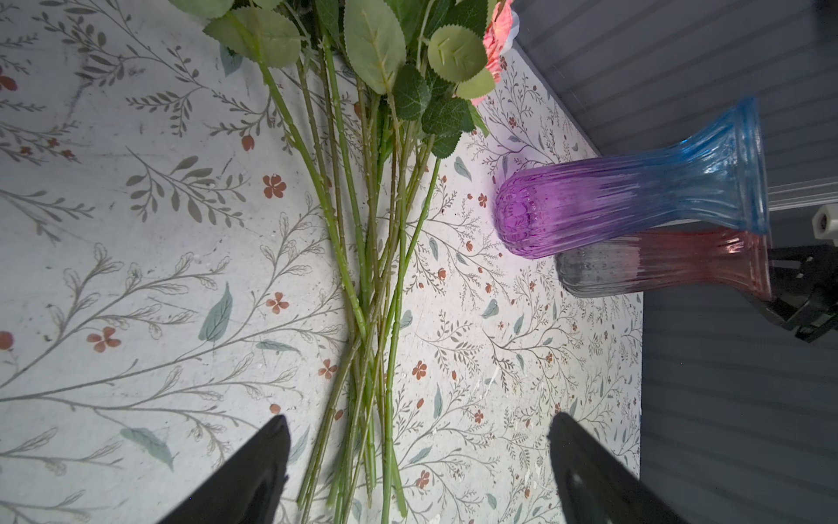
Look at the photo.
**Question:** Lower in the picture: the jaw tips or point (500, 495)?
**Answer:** point (500, 495)

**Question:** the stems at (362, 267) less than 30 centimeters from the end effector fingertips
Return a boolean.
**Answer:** true

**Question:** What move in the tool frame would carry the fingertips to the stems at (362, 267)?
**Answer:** 4.4 centimeters to the left, then 2.5 centimeters down, then 15.4 centimeters forward

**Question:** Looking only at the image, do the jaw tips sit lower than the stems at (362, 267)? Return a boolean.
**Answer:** true

